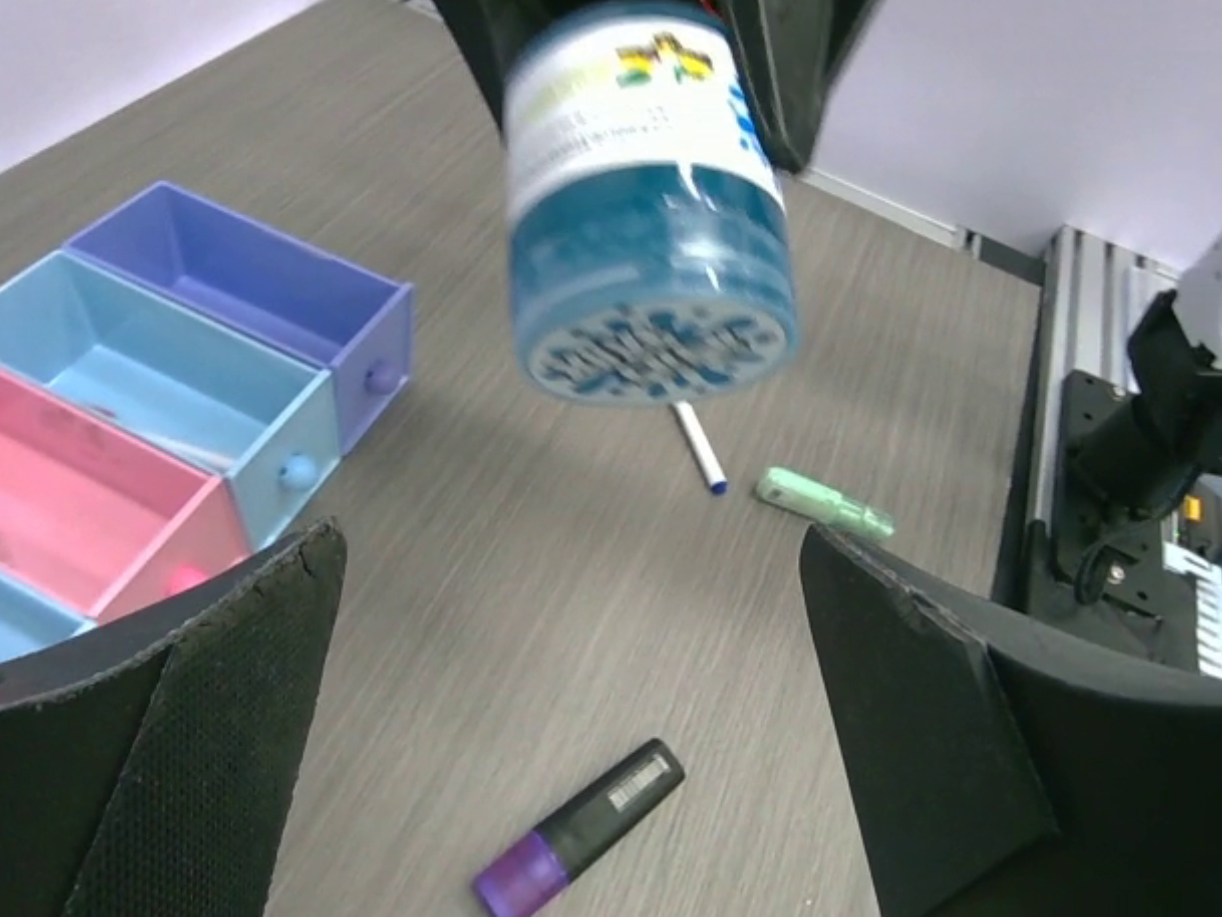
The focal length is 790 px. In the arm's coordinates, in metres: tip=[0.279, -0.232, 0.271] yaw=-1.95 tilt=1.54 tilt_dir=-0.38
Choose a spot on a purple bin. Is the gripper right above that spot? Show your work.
Purple bin: pixel (308, 303)
Where the gripper would land: (500, 833)
Offset right in the picture ≈ -0.137 m
Offset up in the picture ≈ 0.280 m
Picture right, in the arm's axes = (cos(yaw), sin(yaw)) = (cos(-1.95), sin(-1.95)) = (-0.370, -0.929)
Picture up, in the arm's axes = (-sin(yaw), cos(yaw)) = (0.929, -0.370)
Move = offset right * picture right + offset up * picture up = -0.137 * (-0.370, -0.929) + 0.280 * (0.929, -0.370) = (0.311, 0.024) m
Goal = tip + move = (0.279, -0.232) + (0.311, 0.024) = (0.590, -0.208) m
Distance to move = sqrt(0.311^2 + 0.024^2) = 0.312 m
Lined up (within 0.02 m)? 0.312 >= 0.02, so no
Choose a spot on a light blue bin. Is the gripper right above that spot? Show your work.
Light blue bin: pixel (241, 410)
Where the gripper would land: (500, 833)
Offset right in the picture ≈ -0.161 m
Offset up in the picture ≈ 0.210 m
Picture right, in the arm's axes = (cos(yaw), sin(yaw)) = (cos(-1.95), sin(-1.95)) = (-0.370, -0.929)
Picture up, in the arm's axes = (-sin(yaw), cos(yaw)) = (0.929, -0.370)
Move = offset right * picture right + offset up * picture up = -0.161 * (-0.370, -0.929) + 0.210 * (0.929, -0.370) = (0.255, 0.072) m
Goal = tip + move = (0.279, -0.232) + (0.255, 0.072) = (0.534, -0.160) m
Distance to move = sqrt(0.255^2 + 0.072^2) = 0.265 m
Lined up (within 0.02 m)? 0.265 >= 0.02, so no
